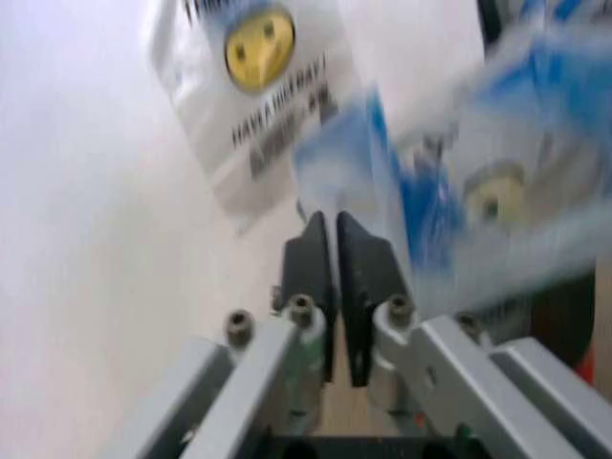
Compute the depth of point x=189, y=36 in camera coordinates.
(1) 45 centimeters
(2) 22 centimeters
1
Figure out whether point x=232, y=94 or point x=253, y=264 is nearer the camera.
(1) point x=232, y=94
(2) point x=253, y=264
1
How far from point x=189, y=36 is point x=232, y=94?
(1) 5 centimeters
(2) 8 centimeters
2
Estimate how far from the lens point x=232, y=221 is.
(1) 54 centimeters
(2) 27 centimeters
1
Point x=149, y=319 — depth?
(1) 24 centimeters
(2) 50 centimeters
2
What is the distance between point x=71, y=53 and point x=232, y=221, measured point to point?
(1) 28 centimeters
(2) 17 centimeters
1
